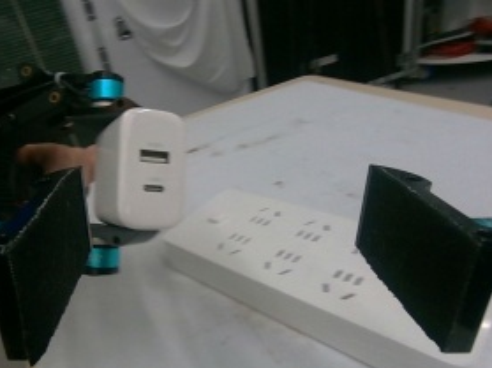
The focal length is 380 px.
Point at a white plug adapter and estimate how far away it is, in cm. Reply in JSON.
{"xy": [140, 173], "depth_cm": 14.5}
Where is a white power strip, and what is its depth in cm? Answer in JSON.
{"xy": [265, 249], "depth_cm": 26.7}
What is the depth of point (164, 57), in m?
1.802
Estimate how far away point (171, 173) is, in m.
0.149
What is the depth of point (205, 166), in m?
0.476
